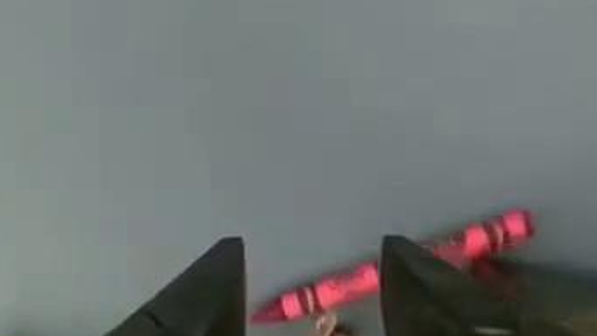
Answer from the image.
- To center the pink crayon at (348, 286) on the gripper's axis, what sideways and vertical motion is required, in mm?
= right 17; down 45
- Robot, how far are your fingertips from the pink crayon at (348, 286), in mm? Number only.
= 80
